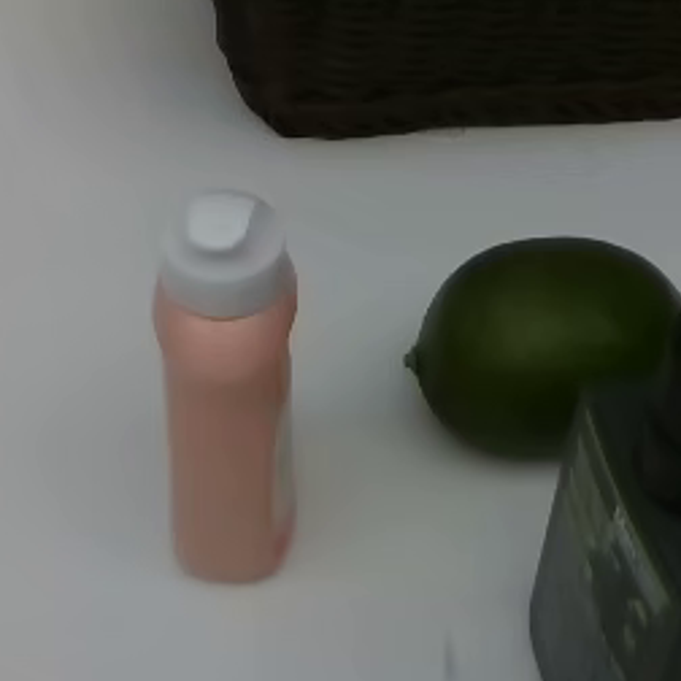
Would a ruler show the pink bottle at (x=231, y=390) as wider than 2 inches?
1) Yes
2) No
2) No
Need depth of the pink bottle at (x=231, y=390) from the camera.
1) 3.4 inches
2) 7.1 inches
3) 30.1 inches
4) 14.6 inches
4) 14.6 inches
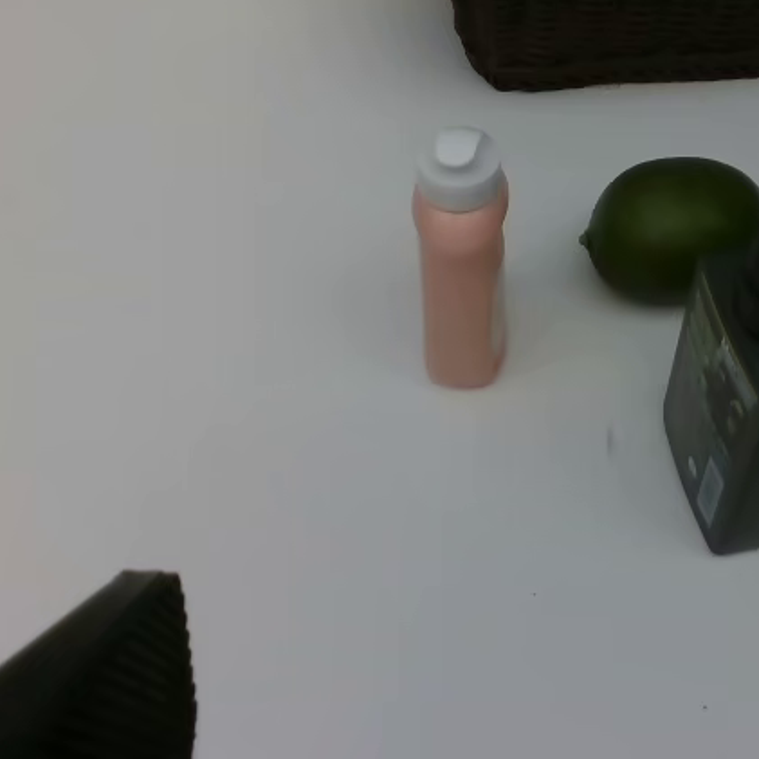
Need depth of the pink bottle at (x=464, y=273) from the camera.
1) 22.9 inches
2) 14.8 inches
2) 14.8 inches
